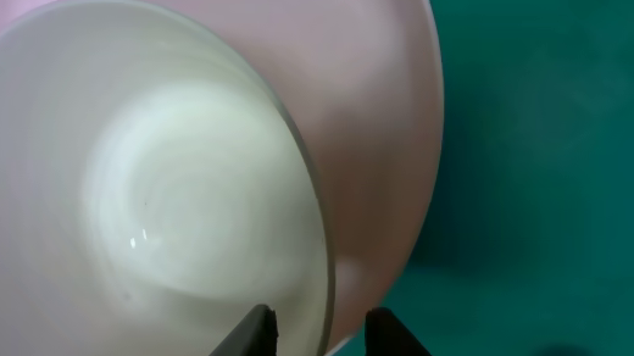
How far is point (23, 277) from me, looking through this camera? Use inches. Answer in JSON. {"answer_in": 5.0}
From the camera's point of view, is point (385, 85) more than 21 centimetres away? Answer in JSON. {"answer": false}
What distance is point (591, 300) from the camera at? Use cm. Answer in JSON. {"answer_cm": 11.2}
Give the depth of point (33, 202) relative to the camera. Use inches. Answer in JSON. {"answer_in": 5.1}
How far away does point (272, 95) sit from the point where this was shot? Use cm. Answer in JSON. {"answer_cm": 12.7}
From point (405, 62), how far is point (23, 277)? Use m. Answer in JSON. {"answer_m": 0.137}
